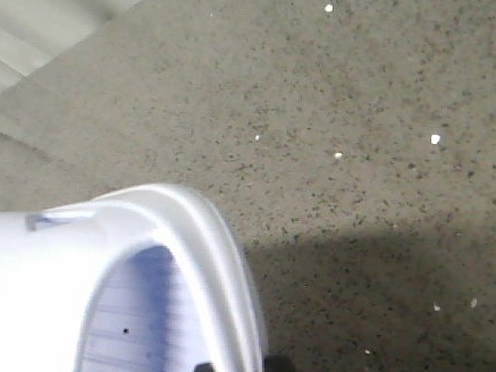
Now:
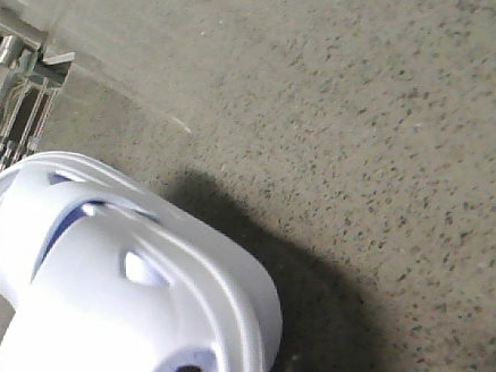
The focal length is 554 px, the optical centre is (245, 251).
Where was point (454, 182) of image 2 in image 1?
[283, 208]
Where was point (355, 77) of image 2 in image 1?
[202, 166]
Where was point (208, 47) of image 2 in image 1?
[73, 175]
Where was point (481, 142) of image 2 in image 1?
[293, 181]
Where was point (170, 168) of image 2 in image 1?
hidden
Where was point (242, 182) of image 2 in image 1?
hidden
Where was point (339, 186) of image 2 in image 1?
hidden
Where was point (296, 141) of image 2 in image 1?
hidden
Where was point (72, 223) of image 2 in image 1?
moved
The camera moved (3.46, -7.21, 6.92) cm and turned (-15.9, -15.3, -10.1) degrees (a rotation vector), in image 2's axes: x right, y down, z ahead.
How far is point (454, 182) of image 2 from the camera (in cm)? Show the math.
Match in image 1: (283, 208)
Lens distortion: small
Without the rotation = (283, 208) rotated by (15.9, 15.3, 10.1) degrees = (469, 61)
Disparity in y = 61 - 182 = -121 px
Pixels from centre = 61 - 251 = -190 px
Depth = (focal length × move down - pixels from centre × move ahead) / disparity = (554 × (-7.21) - (-190) × 6.92) / (-121) = (-3994.34 - (-1314.8)) / (-121) = -2679.54 / (-121) = 22.1 cm
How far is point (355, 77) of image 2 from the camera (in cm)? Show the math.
Match in image 1: (202, 166)
Lens distortion: small
Without the rotation = (202, 166) rotated by (15.9, 15.3, 10.1) degrees = (387, 0)
Disparity in y = 0 - 77 = -77 px
Pixels from centre = 0 - 251 = -251 px
Depth = (focal length × move down - pixels from centre × move ahead) / disparity = (554 × (-7.21) - (-251) × 6.92) / (-77) = (-3994.34 - (-1736.92)) / (-77) = -2257.42 / (-77) = 29.3 cm
